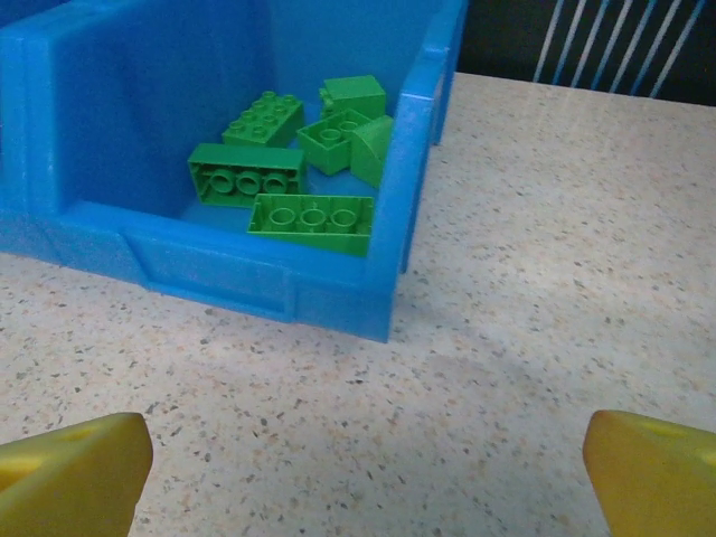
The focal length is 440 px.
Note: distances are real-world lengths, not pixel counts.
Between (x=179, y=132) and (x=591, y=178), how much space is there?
0.891ft

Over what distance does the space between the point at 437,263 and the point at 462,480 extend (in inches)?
4.54

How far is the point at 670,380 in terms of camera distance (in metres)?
0.20

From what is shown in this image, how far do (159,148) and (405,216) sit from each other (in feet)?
0.50

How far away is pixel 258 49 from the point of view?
0.32 meters

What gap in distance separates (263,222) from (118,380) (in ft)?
0.34

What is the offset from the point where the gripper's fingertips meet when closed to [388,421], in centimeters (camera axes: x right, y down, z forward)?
(1.1, 2.7, 8.8)

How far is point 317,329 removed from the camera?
0.21m

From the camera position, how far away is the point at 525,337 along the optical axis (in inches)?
8.34

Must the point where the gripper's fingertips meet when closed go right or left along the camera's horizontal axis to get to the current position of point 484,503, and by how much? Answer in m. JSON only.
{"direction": "right", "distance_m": 0.045}

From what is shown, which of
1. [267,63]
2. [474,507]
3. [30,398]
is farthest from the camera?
[267,63]

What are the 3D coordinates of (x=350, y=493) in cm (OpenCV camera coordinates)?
(-0.3, 8.2, 16.1)

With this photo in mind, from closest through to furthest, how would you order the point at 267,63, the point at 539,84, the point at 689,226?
the point at 689,226, the point at 267,63, the point at 539,84

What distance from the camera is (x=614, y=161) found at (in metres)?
0.32

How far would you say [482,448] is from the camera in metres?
0.17

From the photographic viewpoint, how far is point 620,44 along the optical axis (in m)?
0.40

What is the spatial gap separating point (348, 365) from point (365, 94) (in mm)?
197

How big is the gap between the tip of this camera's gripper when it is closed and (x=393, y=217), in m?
0.08

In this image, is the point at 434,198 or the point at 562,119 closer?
the point at 434,198

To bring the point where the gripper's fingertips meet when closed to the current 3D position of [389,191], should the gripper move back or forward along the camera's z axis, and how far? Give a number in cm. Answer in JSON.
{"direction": "forward", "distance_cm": 5.2}

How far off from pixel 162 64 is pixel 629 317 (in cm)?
26.9

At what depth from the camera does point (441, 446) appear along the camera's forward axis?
174mm

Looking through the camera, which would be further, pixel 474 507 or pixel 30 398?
pixel 30 398

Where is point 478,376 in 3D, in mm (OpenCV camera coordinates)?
(53, 46, 196)

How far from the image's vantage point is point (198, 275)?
17.8 centimetres

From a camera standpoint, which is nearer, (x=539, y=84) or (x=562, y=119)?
(x=562, y=119)

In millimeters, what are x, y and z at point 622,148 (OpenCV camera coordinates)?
(204, -97, 337)
